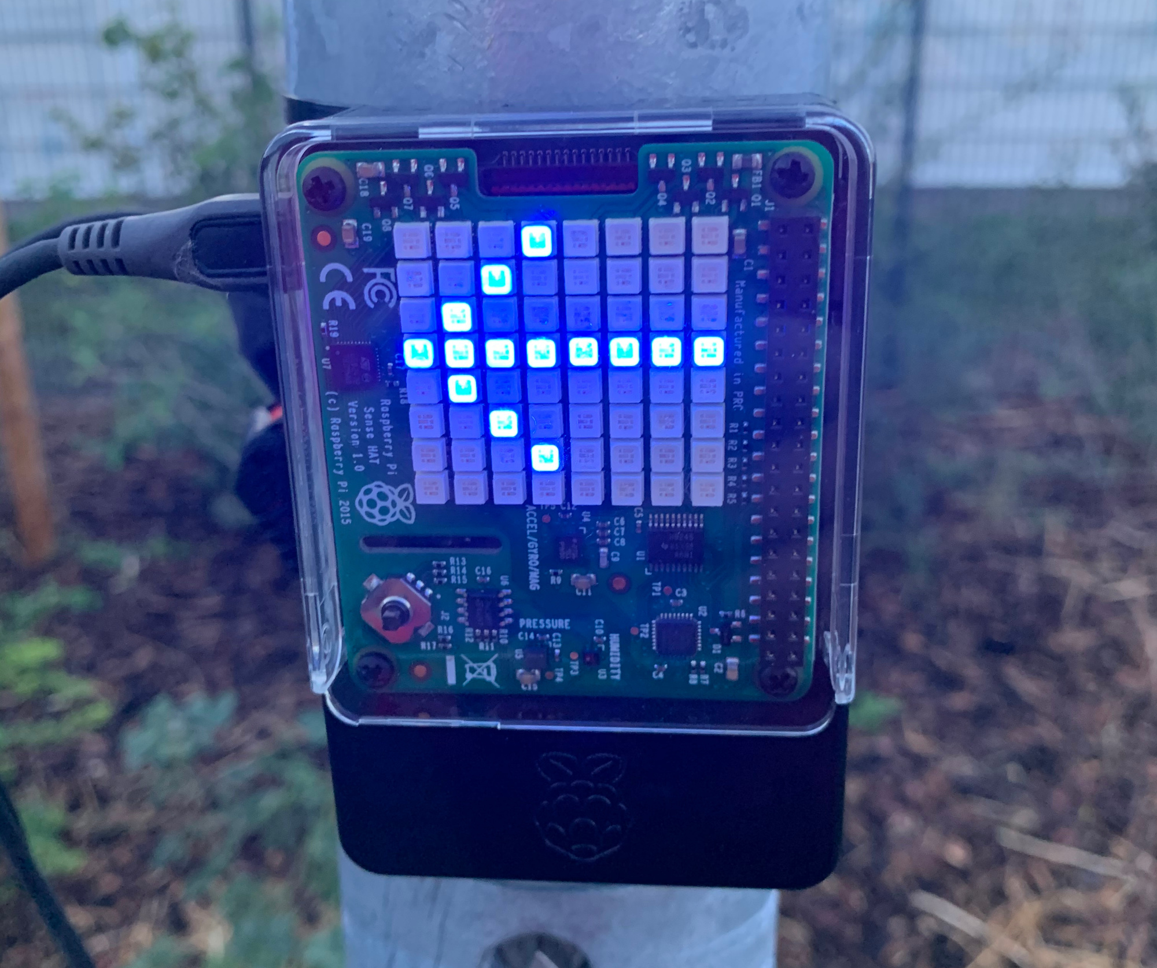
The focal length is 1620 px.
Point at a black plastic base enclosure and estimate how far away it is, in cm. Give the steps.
Position in the image: (590, 803)
Opposite edges: (335, 794), (840, 813)
Size in the image = sqrt((840 - 335)**2 + (813 - 794)**2) = 505 px
Actual size ~ 6.3 cm
Depth = focal length * actual size / size in the image = 1620 * 6.3 / 505 = 20.2 cm
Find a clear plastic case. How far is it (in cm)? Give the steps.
Position in the image: (321, 454)
Opposite edges: (474, 116), (641, 727)
Size in the image = sqrt((641 - 474)**2 + (727 - 116)**2) = 633 px
Actual size ~ 7.6 cm
Depth = focal length * actual size / size in the image = 1620 * 7.6 / 633 = 19.5 cm
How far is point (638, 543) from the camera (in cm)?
19.4
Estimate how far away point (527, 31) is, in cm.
18.4
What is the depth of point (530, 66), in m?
0.18
